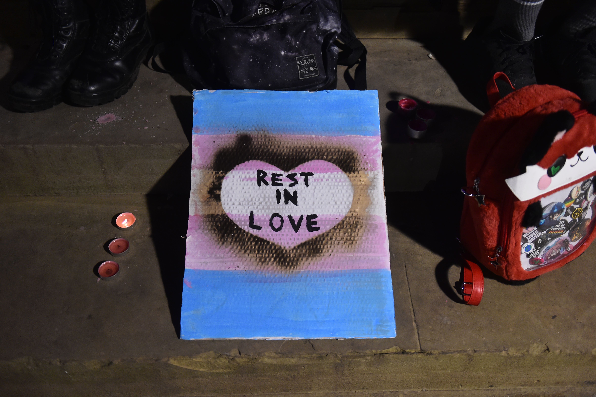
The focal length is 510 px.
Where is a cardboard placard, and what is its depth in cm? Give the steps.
Position in the image: (286, 218)
Opposite edges: (284, 91), (288, 338)
Span in pixels = √((288 − 284)² + (338 − 91)²) = 247 px
Real span ≈ 51.0 cm
Depth = focal length × real span / span in pixels = 510 × 51.0 / 247 = 105.3 cm
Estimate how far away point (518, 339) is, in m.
1.004
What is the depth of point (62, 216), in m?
1.193
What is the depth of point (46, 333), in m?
1.005
